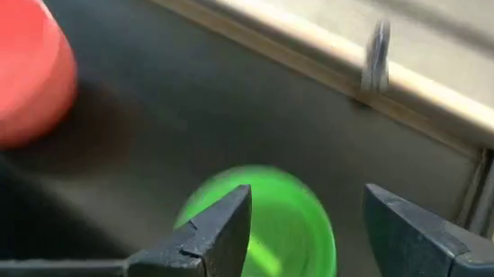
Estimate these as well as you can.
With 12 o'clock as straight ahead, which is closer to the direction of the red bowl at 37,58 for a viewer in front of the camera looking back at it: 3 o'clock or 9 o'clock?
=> 3 o'clock
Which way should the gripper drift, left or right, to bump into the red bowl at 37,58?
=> Left
